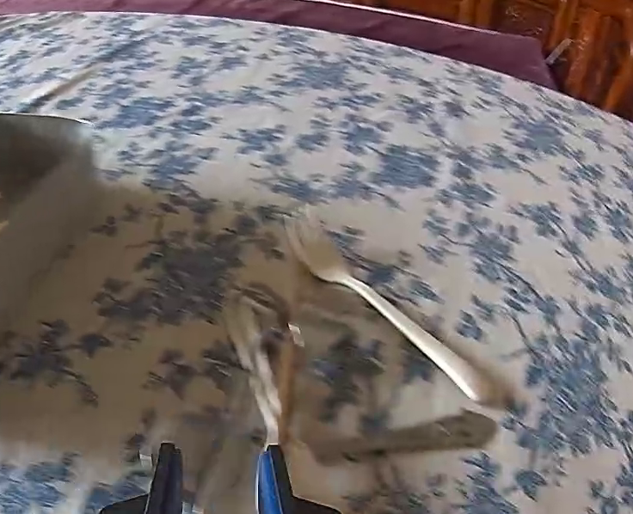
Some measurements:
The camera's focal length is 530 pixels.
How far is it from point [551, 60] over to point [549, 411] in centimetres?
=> approx. 97.1 cm
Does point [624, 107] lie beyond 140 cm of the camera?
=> no
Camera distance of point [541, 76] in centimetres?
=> approx. 92.9 cm
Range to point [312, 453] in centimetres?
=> approx. 22.4 cm
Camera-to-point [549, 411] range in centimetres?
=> approx. 25.7 cm
